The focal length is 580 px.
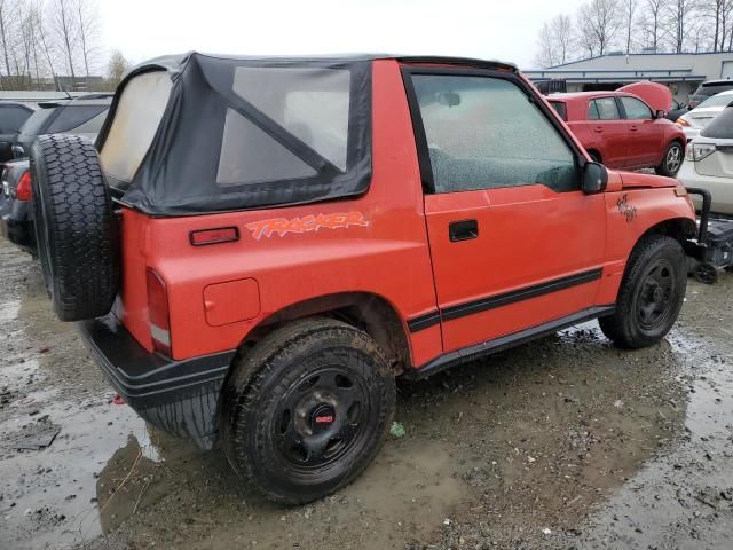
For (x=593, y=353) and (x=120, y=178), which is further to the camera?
(x=593, y=353)

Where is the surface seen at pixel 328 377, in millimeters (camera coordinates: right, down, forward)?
(-163, 435, 2459)

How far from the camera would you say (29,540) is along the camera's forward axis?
2.40 meters

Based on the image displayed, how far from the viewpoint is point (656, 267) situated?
3.85 m

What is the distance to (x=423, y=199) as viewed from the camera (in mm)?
2627

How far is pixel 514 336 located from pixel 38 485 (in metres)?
2.49

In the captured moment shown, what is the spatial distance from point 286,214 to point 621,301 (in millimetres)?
2508

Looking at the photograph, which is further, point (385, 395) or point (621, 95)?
point (621, 95)

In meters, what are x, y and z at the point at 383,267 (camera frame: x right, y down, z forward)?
(0.07, -0.03, 2.51)

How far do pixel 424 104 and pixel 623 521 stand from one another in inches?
79.8

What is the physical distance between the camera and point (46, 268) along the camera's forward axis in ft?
8.38

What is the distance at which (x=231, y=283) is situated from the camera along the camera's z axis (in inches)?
83.9

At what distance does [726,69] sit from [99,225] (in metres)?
44.2

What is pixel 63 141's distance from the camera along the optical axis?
226cm

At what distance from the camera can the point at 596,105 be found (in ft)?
32.8

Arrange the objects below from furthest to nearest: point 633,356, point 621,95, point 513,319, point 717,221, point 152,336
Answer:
point 621,95 → point 717,221 → point 633,356 → point 513,319 → point 152,336

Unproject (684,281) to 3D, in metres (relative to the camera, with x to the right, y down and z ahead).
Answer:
(2.21, 0.04, 4.03)

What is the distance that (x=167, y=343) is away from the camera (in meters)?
2.11

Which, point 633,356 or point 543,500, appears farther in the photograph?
point 633,356

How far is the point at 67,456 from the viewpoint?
297 centimetres

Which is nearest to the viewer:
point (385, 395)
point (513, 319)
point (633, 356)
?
point (385, 395)

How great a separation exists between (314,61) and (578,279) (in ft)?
6.36

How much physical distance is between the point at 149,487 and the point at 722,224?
200 inches
